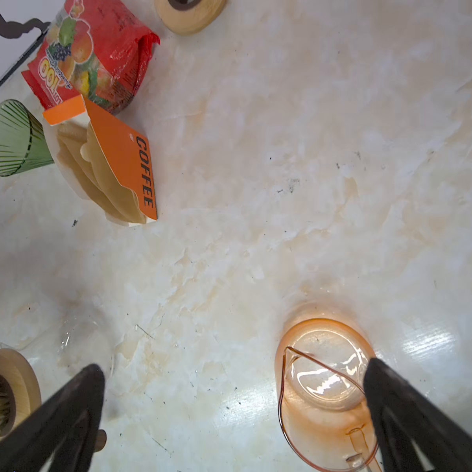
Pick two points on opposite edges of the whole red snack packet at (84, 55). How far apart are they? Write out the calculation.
True size ≈ 14.5 cm
Endpoints: (47, 33), (138, 87)
Apparent size = √((138 − 47)² + (87 − 33)²) = 106 px
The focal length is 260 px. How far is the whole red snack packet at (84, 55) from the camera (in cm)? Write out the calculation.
Depth = focal length × true size / apparent size = 260 × 14.5 / 106 = 35.6 cm
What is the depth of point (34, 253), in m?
0.438
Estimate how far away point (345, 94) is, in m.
0.286
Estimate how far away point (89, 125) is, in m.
0.271
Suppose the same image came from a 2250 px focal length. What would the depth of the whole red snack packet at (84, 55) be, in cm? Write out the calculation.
Depth = focal length × true size / apparent size = 2250 × 14.5 / 106 = 307.8 cm
